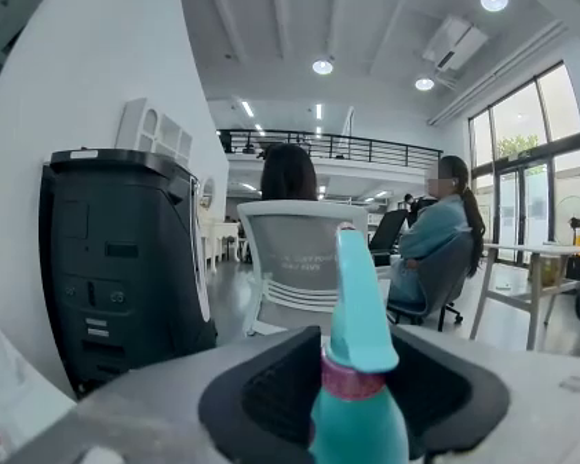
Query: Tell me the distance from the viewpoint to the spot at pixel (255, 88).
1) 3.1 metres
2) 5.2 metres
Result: 2)
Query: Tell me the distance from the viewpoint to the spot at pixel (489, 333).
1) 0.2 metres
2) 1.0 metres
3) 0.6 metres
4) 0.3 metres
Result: 2)
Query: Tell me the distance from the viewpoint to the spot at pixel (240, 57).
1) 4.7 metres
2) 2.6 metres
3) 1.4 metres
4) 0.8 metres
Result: 1)
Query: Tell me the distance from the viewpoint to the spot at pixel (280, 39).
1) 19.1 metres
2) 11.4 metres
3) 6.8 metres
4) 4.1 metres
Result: 4)
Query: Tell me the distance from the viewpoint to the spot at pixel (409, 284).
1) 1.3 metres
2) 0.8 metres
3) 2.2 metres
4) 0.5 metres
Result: 2)
